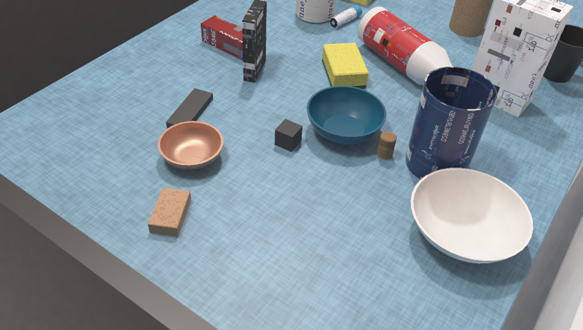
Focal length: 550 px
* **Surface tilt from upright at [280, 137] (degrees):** 0°
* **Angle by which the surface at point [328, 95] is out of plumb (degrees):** 22°
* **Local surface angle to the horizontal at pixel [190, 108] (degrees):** 0°
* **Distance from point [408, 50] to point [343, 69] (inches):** 4 inches
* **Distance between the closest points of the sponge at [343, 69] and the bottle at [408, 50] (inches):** 1 inch
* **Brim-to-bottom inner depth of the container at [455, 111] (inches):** 5 inches
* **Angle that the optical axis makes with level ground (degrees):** 45°
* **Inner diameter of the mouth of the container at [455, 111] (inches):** 3 inches
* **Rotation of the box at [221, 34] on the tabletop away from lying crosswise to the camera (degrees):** 37°
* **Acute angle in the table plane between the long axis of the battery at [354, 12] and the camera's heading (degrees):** 43°
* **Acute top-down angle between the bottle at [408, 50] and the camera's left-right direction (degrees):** 56°
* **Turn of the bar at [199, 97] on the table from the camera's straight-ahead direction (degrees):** 18°
